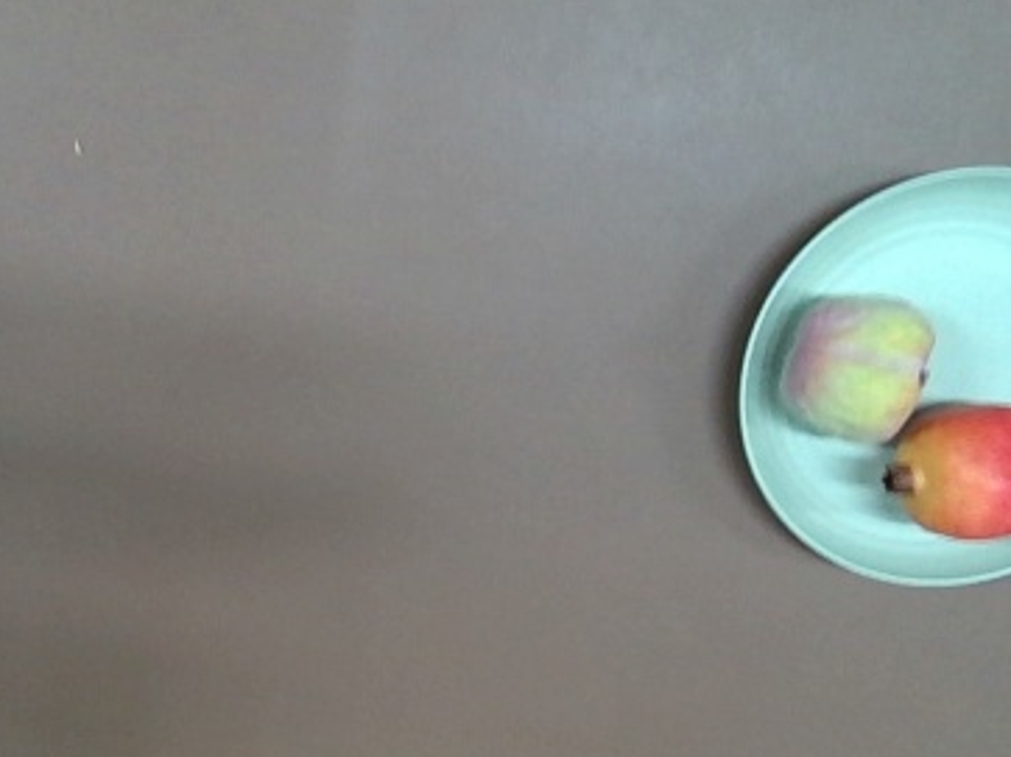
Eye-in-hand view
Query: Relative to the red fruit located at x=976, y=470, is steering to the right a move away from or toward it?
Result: toward
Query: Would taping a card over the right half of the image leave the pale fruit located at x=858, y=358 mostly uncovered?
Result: no
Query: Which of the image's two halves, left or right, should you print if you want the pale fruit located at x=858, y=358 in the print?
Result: right
